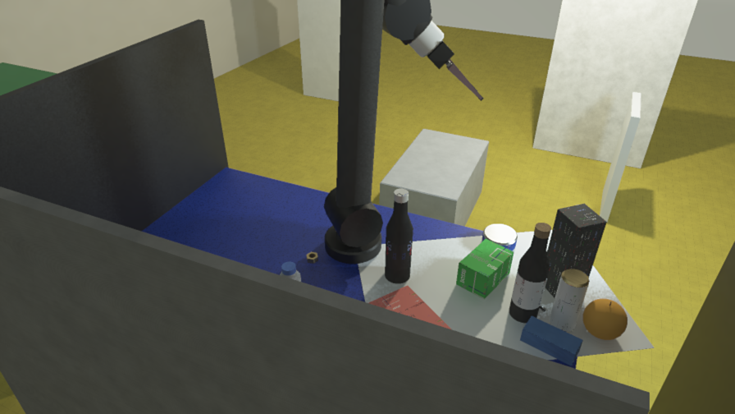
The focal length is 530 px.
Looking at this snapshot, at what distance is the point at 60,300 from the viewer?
0.824 meters

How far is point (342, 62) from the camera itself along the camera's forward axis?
1049 mm

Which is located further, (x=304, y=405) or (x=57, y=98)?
(x=57, y=98)

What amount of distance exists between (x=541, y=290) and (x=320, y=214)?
2.060 feet

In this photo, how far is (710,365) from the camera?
1.106 m

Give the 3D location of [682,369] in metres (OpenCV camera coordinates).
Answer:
(0.767, 0.394, 1.287)

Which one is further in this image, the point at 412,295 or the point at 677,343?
the point at 677,343

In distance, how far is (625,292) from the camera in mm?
2201

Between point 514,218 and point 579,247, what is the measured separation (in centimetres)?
157.5

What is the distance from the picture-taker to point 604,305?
1.060 metres

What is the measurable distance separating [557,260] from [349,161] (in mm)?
500

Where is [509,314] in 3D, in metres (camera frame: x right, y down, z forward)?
(0.307, 0.231, 1.142)

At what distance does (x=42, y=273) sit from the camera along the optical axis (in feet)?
2.632

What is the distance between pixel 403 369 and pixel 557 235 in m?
0.679

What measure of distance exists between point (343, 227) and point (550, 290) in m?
0.489

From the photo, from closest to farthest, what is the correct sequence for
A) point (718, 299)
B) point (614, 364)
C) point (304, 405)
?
1. point (304, 405)
2. point (718, 299)
3. point (614, 364)

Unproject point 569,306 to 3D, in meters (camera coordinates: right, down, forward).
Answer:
(0.403, 0.199, 1.055)

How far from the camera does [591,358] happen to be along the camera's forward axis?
1.919 meters

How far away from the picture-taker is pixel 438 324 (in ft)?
3.627

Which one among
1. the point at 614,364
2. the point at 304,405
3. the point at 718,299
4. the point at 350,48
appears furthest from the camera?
the point at 614,364

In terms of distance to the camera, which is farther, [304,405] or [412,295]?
[412,295]

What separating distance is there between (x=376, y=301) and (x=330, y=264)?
0.174 meters

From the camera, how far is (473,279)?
1.174 metres
